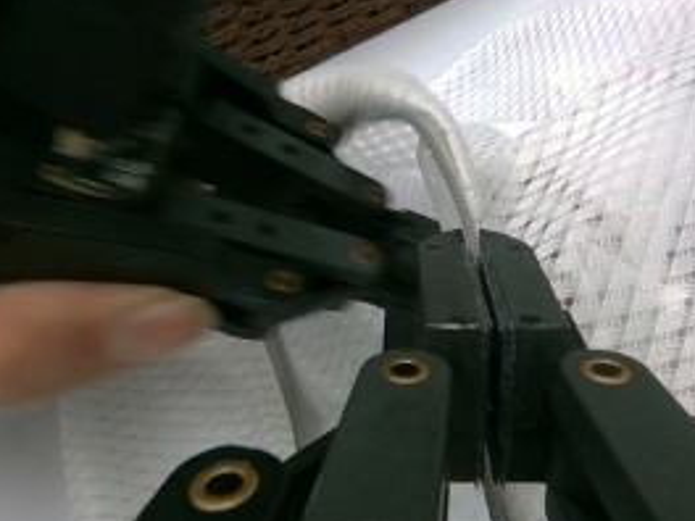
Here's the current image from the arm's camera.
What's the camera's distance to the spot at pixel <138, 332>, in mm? Around 94 mm.
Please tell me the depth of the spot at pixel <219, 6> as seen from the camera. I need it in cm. Close to 28 cm.
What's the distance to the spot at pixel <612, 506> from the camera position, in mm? I'd say 64 mm.
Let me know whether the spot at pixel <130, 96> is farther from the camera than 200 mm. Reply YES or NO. NO
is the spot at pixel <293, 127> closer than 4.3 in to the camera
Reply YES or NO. NO
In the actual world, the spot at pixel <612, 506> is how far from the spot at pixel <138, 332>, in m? It comes to 0.07 m.
